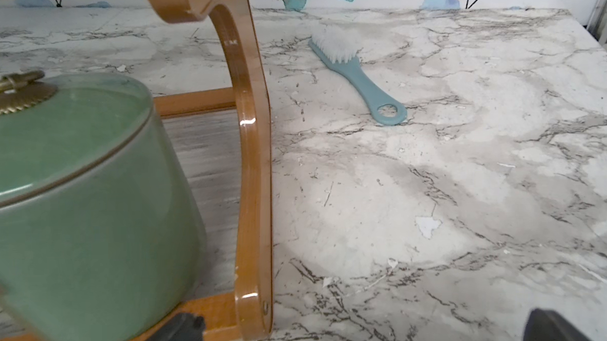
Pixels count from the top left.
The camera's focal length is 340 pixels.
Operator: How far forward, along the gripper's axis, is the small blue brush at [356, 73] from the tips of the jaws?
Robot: 272 millimeters
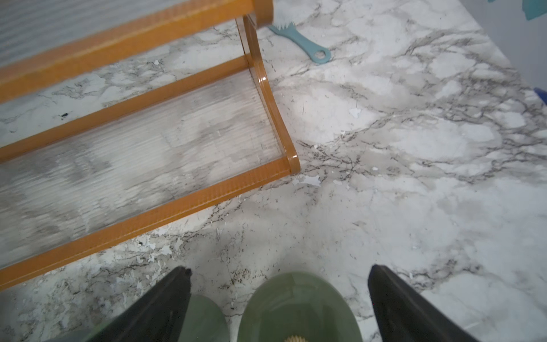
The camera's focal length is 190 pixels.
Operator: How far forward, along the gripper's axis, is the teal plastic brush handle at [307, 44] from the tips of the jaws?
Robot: 290 millimeters
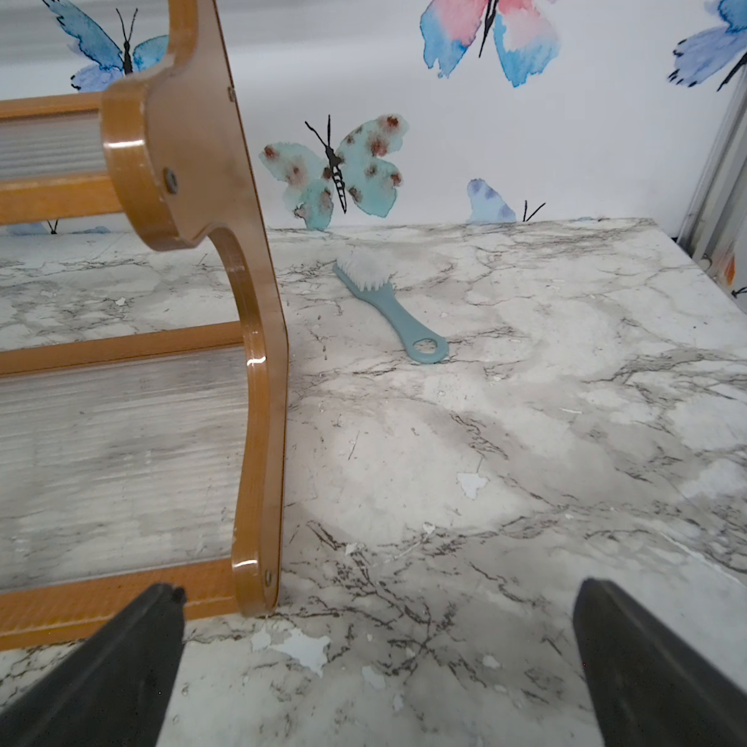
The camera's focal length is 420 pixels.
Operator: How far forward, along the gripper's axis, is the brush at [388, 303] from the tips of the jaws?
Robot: 269 millimeters
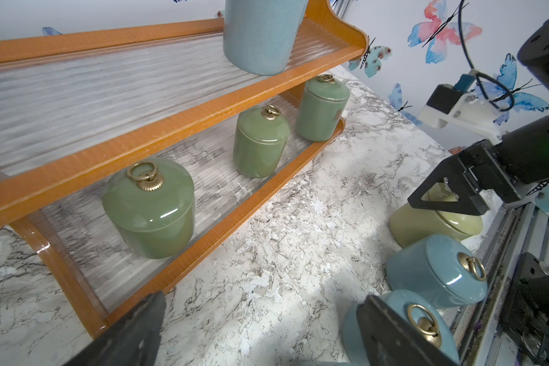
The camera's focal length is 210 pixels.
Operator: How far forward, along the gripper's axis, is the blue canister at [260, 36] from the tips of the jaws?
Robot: 172 millimeters
